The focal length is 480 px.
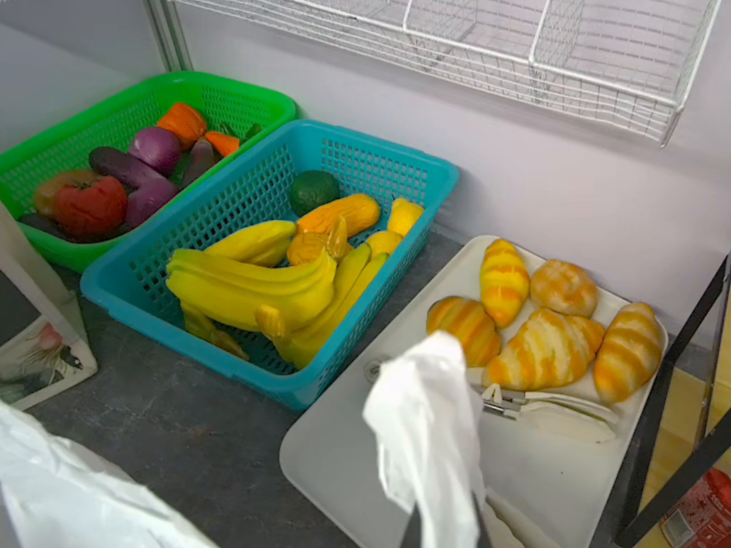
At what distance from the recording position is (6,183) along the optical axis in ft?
2.204

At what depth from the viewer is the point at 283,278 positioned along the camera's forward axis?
544 mm

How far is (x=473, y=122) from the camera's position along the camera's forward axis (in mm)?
577

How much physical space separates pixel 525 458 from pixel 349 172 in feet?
1.380

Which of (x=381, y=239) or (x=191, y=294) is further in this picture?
(x=381, y=239)

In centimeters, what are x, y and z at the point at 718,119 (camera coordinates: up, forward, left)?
(14.1, 40.9, -34.4)

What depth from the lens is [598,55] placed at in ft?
1.441

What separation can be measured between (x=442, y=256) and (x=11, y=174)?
0.552m

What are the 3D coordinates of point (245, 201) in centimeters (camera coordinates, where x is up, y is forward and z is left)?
(8.9, 64.2, 14.7)

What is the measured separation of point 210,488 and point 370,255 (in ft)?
0.880

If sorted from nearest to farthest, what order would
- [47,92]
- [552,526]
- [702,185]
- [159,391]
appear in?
[552,526], [702,185], [159,391], [47,92]

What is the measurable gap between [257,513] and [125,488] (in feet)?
1.011

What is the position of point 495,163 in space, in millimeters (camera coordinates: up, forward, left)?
(135, 590, -171)

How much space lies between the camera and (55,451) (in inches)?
6.75

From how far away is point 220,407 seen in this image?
0.518 m

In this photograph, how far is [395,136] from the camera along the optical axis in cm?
66.4

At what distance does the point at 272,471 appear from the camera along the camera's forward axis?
1.533 feet

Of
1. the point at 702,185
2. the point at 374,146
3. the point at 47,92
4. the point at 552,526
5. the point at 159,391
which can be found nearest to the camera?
the point at 552,526

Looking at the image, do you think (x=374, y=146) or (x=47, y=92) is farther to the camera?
(x=47, y=92)

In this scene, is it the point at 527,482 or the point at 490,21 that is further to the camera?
the point at 490,21

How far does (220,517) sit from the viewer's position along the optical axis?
44.6cm

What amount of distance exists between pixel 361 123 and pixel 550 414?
451 millimetres

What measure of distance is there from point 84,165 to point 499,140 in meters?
0.583
